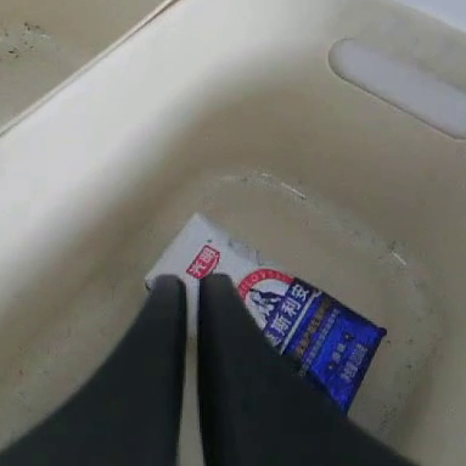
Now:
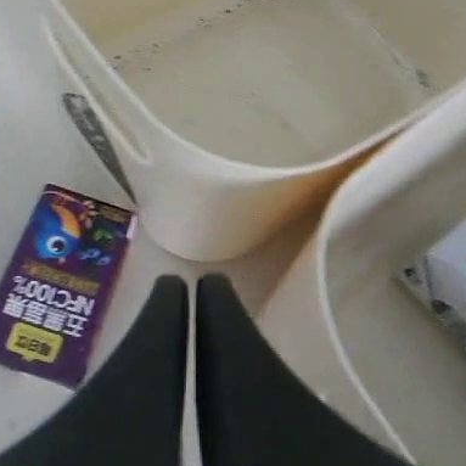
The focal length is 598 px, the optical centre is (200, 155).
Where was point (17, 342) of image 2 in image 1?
out of view
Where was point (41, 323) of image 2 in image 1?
out of view
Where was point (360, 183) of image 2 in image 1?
out of view
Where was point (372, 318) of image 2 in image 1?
hidden
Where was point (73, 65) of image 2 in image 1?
out of view
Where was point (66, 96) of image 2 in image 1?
out of view
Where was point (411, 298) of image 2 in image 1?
hidden
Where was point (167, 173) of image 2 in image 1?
out of view
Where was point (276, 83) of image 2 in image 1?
hidden
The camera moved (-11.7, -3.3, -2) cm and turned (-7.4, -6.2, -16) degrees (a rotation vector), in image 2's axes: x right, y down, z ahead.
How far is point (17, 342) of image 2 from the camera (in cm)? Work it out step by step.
Match in image 1: out of view, so can't triangulate
Depth by eye ~ 26.9 cm
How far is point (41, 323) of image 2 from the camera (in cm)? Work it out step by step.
Match in image 1: out of view, so can't triangulate
Depth by eye ~ 27.4 cm
